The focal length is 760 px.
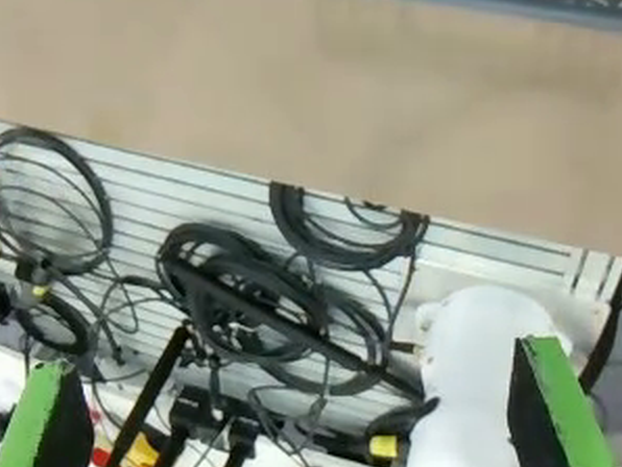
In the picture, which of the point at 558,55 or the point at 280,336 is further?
the point at 280,336

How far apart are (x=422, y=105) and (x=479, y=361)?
0.334 meters

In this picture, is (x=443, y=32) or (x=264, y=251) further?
(x=264, y=251)

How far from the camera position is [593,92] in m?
0.501

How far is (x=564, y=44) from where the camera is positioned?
0.486m

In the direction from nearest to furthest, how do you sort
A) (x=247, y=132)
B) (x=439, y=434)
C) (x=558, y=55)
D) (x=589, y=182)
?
(x=558, y=55)
(x=589, y=182)
(x=247, y=132)
(x=439, y=434)

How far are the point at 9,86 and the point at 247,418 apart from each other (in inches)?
25.39

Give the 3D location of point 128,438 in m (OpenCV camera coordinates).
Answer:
(-0.224, 0.254, 0.895)

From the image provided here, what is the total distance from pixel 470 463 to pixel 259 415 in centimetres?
49.6

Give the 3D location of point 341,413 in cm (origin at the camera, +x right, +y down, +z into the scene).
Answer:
(4.4, 26.8, 110.8)

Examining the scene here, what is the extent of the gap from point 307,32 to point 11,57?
12.23 inches

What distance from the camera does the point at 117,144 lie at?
2.300 feet

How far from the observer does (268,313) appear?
3.135 feet

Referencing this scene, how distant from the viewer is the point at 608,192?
0.550 meters

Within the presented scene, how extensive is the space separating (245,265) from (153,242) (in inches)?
6.33

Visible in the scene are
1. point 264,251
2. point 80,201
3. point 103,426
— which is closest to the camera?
point 264,251

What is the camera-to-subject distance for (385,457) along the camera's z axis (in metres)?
1.084

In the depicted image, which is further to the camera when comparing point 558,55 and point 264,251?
point 264,251

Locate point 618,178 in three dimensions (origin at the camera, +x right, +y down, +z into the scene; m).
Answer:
(0.231, -0.039, 0.538)

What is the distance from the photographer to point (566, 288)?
0.809m

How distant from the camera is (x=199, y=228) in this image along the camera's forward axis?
0.939 m

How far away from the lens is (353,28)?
535 mm

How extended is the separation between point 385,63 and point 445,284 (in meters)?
0.380
